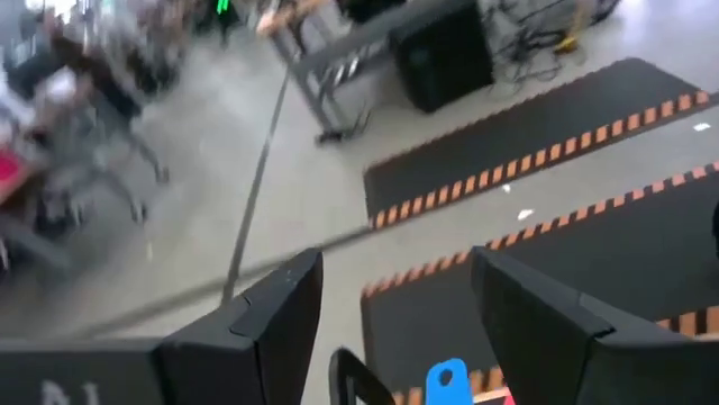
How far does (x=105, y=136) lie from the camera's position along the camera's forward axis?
3475mm

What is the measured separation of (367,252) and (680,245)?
107.3 centimetres

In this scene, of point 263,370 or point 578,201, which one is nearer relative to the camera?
point 263,370

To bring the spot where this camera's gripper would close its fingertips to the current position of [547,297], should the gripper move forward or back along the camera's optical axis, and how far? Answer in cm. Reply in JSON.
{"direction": "back", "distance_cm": 3.8}

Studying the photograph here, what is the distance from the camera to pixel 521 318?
0.077 metres

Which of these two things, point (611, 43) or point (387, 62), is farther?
point (387, 62)

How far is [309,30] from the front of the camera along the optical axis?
2.639 metres

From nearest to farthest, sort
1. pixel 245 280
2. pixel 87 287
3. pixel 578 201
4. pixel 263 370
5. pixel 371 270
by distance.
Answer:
pixel 263 370 → pixel 578 201 → pixel 371 270 → pixel 245 280 → pixel 87 287

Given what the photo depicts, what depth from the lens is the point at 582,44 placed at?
78.21 inches

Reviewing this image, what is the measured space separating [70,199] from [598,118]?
13.007 feet

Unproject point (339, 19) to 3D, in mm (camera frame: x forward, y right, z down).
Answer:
(2748, -172, -1413)

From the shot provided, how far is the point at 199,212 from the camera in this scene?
8.555 ft

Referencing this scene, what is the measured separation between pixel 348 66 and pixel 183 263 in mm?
1671

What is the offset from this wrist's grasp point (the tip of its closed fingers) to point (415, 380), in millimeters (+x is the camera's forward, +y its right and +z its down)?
(1038, 157, 533)

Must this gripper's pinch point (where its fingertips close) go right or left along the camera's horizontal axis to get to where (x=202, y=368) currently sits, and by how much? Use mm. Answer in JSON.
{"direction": "left", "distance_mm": 30}

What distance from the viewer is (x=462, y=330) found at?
1188 millimetres

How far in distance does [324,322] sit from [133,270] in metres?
1.709

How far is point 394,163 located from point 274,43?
972 millimetres

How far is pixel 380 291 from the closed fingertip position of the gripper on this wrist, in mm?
1370

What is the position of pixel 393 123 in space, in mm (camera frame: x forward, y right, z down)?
(2271, 195, -517)

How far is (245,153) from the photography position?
294.2cm

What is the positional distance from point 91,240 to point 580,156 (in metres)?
3.631

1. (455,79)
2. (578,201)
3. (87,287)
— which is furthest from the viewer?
(87,287)

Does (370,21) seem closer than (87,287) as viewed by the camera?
Yes

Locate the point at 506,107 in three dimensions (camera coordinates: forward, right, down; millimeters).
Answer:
(1883, 746, -512)

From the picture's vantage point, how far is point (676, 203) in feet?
3.729

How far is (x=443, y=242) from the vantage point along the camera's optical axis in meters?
1.476
